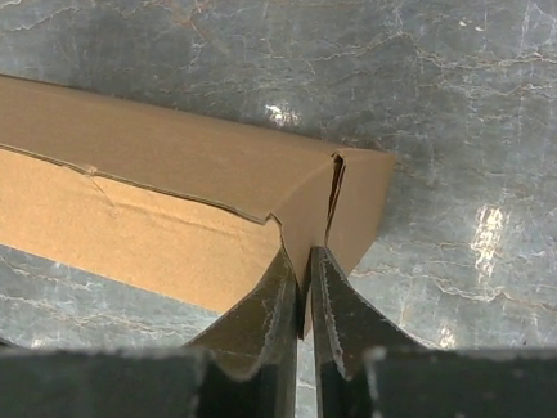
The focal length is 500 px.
Depth of the paper box at pixel x=134, y=179 from the viewer? Answer in a sentence.
Answer:
The depth is 0.156 m.
Identify the one closer to the camera: the spot at x=59, y=179 or the spot at x=1, y=63. Answer in a sentence.
Answer:
The spot at x=59, y=179 is closer to the camera.
Distance between the spot at x=522, y=202 and the paper box at pixel x=134, y=179 please
Tell me briefly.
Answer:
~0.248 m
For the log: distance between the spot at x=152, y=331 and the spot at x=113, y=126? Answer in a sentence.
Answer:
My estimate is 0.246 m.
Which is closer to the camera if you compare the spot at x=152, y=331 and the spot at x=113, y=126? Tell me briefly.
Answer:
The spot at x=113, y=126, it seems.
Does the spot at x=354, y=310 lie farther from the camera than the spot at x=261, y=0?
Answer:
no
Looking at this photo, what's the depth of the spot at x=522, y=202? Tell me briefly.
Answer:
Roughly 0.307 m from the viewpoint.
